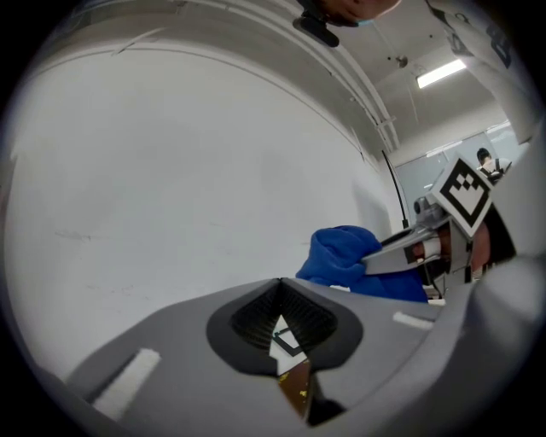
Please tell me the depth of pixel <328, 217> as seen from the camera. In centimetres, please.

58.8

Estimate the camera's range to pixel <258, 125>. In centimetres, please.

49.9

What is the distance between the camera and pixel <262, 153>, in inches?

18.5

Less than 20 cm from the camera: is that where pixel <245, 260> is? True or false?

false

